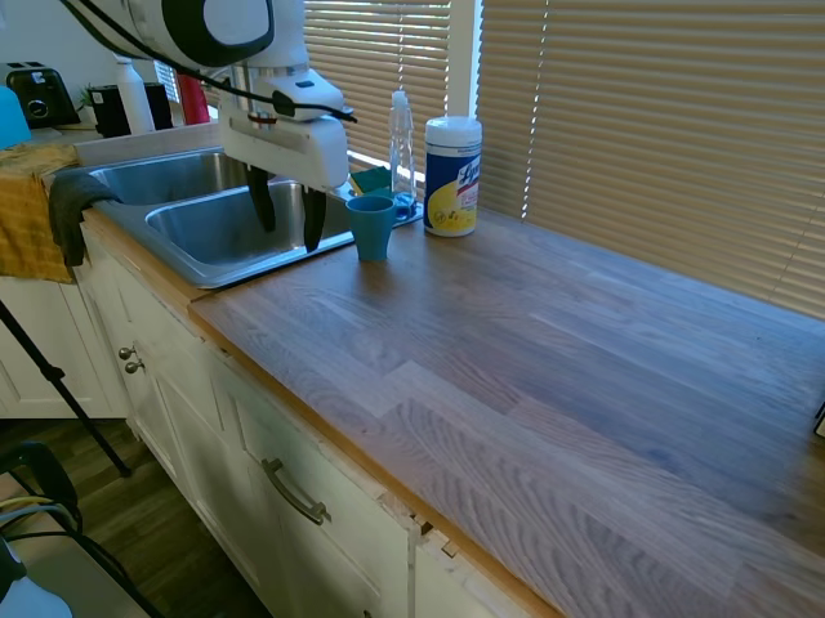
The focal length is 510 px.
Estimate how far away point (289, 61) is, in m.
0.533
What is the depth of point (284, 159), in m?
0.593
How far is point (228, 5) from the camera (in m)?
0.442
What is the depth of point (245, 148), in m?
0.632
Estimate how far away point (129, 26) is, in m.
0.459
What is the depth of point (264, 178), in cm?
66.4
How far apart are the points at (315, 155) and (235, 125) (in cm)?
14.9
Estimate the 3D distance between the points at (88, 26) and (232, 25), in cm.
15.8
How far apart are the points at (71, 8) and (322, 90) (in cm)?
23.8
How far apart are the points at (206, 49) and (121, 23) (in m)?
0.090
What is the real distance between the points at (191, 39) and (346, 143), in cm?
18.0
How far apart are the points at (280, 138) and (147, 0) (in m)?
0.182
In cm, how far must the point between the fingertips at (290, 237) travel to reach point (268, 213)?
4.6
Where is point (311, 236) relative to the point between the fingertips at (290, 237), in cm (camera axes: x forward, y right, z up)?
-4.3, 3.6, -0.4
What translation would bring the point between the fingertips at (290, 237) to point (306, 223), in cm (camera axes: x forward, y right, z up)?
-5.2, 3.2, 1.0
